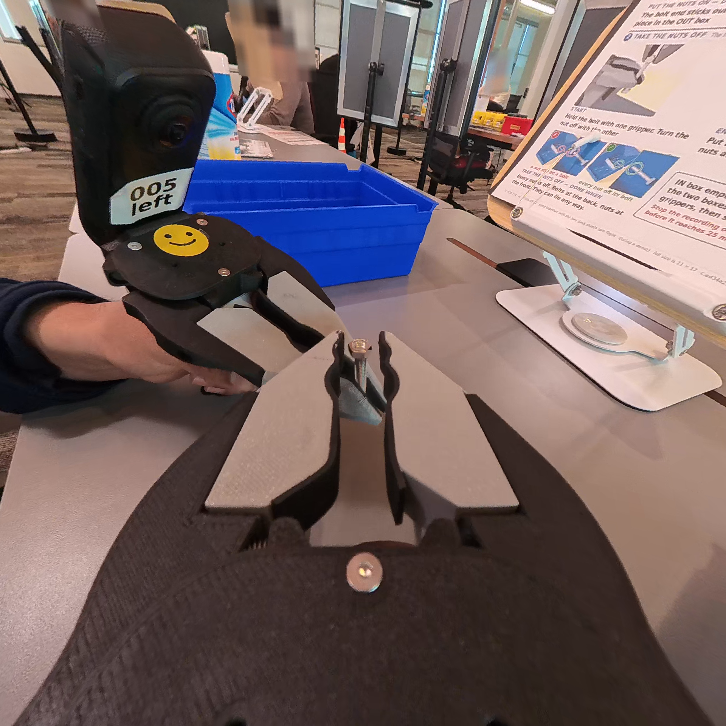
Q: Distance of point <13, 126> from the lens?
A. 148.9 inches
B. 232.7 inches
A: A.
Q: Quick one: the printed instruction sheet located at <628, 157> nearer the lens than the silver nut located at <359, 346>?
A. No
B. Yes
A: A.
Q: How much distance lies between the printed instruction sheet located at <628, 157> and the silver nut located at <359, 346>, point to point?
A. 12.8 inches
B. 23.0 inches
A: A.
Q: Let me know the depth of the blue bin located at <314, 235>.
A. 53.4 inches
B. 6.6 inches
C. 13.2 inches
D. 26.6 inches
A: C.
Q: Which one's nearer, point <59, 440> or point <66, 711>?
A. point <59, 440>
B. point <66, 711>
A: B.
Q: Is the distance from the camera to point <599, 252> smaller than the distance from the camera to point <274, 113>?
A. Yes
B. No
A: A.
